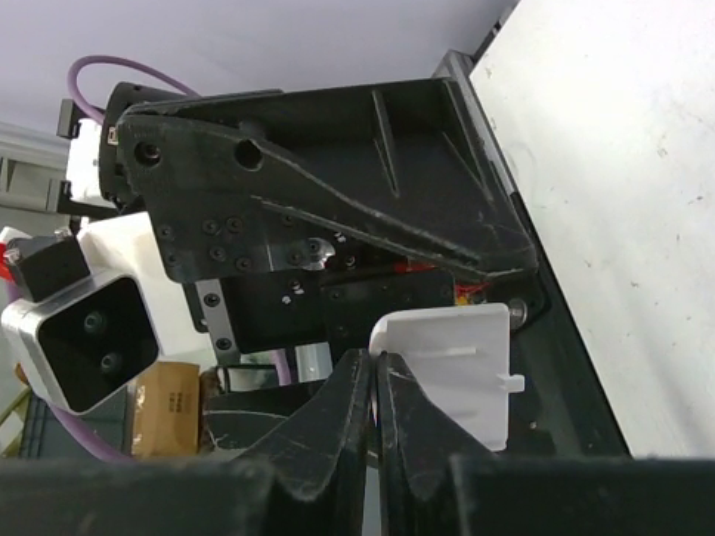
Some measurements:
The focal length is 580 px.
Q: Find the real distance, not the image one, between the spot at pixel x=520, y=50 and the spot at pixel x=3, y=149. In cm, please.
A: 62.5
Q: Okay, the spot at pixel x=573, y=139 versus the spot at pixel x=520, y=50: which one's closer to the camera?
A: spot at pixel x=573, y=139
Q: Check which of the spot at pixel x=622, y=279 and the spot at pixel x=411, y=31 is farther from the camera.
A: spot at pixel x=411, y=31
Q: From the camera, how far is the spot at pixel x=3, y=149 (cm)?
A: 73.2
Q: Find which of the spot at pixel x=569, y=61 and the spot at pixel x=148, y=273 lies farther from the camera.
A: spot at pixel x=569, y=61
